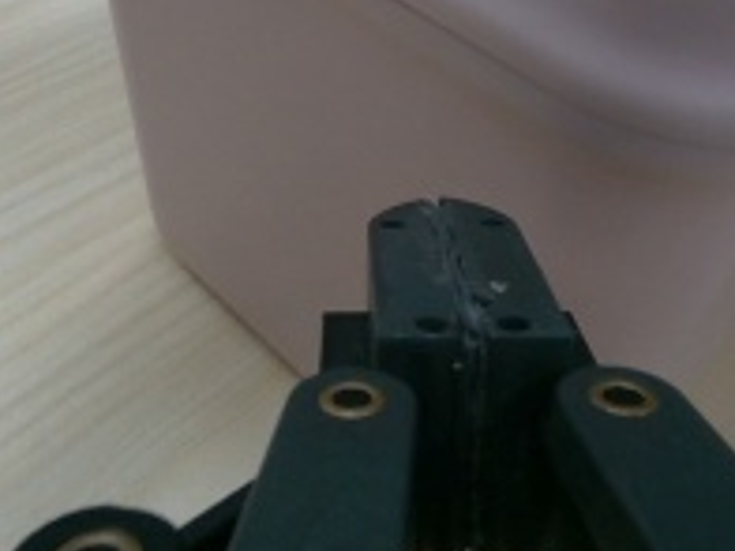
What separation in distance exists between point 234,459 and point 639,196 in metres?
0.14

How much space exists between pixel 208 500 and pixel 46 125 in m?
0.15

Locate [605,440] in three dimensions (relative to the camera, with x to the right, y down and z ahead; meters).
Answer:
(0.019, 0.013, 0.067)

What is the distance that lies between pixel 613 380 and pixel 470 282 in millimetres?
20

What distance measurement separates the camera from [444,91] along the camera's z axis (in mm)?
102

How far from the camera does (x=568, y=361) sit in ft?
0.26

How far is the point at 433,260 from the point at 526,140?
0.71 inches

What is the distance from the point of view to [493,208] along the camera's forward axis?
4.30 inches

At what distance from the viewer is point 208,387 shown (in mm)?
215

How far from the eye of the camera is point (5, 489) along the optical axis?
7.63 inches

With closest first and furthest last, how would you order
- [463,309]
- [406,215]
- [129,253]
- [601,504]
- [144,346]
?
[601,504]
[463,309]
[406,215]
[144,346]
[129,253]

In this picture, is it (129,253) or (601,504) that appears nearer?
(601,504)

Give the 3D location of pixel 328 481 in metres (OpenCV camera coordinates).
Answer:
(-0.003, 0.015, 0.063)

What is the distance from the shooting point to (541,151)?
94mm

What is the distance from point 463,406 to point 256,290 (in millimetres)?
135

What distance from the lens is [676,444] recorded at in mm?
66

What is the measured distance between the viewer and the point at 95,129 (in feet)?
0.91

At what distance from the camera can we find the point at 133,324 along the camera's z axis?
22.6cm

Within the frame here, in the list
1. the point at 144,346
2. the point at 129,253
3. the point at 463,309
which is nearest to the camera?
the point at 463,309

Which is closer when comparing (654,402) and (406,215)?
(654,402)

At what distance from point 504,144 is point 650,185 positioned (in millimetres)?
18

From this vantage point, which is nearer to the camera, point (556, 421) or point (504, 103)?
point (556, 421)

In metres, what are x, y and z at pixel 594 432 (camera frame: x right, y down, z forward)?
(0.019, 0.013, 0.068)
